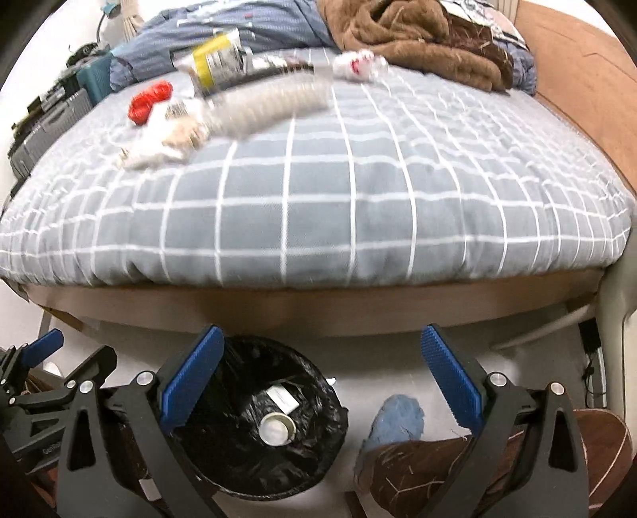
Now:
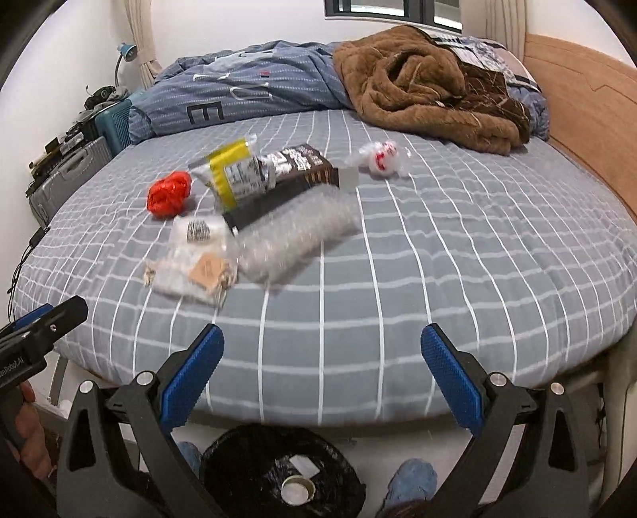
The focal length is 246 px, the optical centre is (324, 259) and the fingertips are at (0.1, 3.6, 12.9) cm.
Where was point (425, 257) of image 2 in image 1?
[397, 126]
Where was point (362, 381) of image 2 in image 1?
[331, 213]
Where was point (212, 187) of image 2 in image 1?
[192, 74]
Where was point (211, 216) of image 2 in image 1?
[189, 100]
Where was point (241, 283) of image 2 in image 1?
[212, 141]
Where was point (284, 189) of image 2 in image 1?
[261, 76]
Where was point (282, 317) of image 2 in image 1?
[248, 155]
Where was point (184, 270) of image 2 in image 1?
[158, 139]
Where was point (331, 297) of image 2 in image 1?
[300, 143]
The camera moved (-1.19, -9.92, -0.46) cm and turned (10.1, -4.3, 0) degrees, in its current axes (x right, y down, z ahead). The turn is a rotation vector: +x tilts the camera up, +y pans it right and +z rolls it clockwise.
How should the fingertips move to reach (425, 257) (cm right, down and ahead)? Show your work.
Same point in image 1: (397, 126)
Lens distortion: too large to triangulate
Estimated depth ≈ 24.7 cm
Right of the camera ≈ 10.7 cm
Down from the camera ≈ -0.3 cm
From the fingertips = (right, down, depth) - fingertips = (10.7, -0.3, 24.7) - (0.1, 3.6, 12.9) = (10.6, -3.9, 11.8) cm
Would the fingertips close on that exact spot? no
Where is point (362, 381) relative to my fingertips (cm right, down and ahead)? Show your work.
Same point in image 1: (331, 213)
Lens distortion: too large to triangulate
Estimated depth ≈ 17.9 cm
Right of the camera ≈ 3.0 cm
Down from the camera ≈ 9.8 cm
From the fingertips = (right, down, depth) - fingertips = (3.0, 9.8, 17.9) - (0.1, 3.6, 12.9) = (2.9, 6.2, 5.0) cm
Would the fingertips close on that exact spot? no
